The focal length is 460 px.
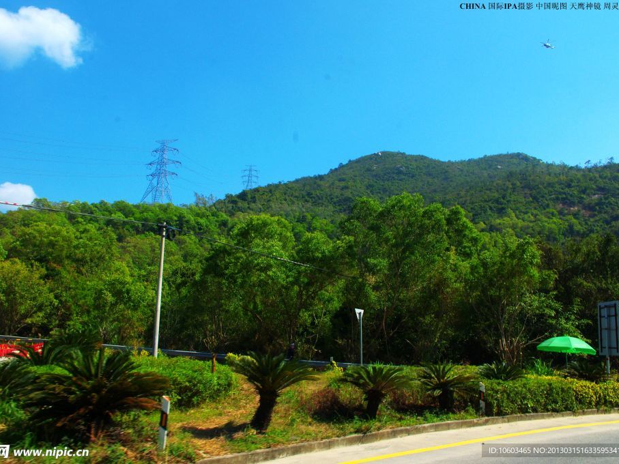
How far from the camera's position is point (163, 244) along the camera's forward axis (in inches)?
731

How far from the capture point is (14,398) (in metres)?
8.09

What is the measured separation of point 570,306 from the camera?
2681cm

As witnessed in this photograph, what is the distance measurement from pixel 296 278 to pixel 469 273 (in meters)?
9.63

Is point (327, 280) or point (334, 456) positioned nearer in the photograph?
point (334, 456)

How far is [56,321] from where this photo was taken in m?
39.7

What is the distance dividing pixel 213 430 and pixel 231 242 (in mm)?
24500

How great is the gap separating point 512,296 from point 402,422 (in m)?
16.3

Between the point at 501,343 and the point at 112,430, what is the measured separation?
22669mm

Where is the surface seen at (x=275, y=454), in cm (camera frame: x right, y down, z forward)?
(-58, 375, 776)

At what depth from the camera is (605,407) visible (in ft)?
48.4

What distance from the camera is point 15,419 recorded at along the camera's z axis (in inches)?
290

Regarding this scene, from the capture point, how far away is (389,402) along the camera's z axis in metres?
11.6

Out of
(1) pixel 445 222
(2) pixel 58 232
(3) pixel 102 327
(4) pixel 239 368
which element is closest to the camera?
(4) pixel 239 368

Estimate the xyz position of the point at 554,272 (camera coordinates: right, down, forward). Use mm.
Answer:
(14629, 2435, 28163)

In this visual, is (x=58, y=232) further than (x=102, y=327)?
Yes

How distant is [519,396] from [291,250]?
18437mm

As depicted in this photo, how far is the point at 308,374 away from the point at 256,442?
181 centimetres

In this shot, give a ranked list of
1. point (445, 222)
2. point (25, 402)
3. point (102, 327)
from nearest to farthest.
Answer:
point (25, 402) → point (445, 222) → point (102, 327)

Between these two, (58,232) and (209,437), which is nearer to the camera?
(209,437)

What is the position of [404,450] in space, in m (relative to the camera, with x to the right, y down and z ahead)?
(1.77, 4.09, 8.74)

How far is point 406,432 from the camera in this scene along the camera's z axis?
9.99 m

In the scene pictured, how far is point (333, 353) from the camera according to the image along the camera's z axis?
30.2 m
